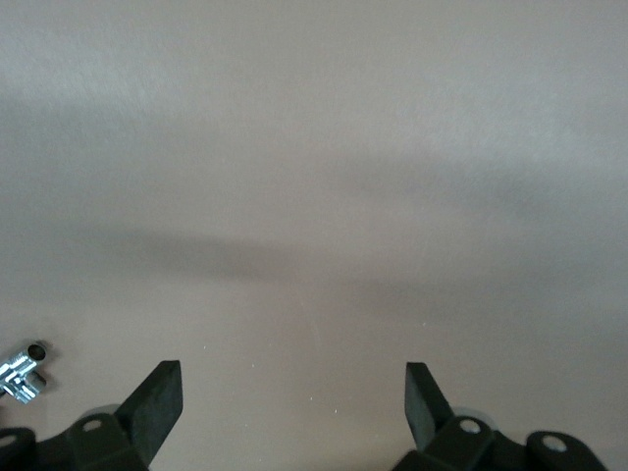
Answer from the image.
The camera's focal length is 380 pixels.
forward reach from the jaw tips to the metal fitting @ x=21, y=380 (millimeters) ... 124
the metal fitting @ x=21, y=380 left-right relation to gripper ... left
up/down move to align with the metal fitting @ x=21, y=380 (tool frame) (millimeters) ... down by 58
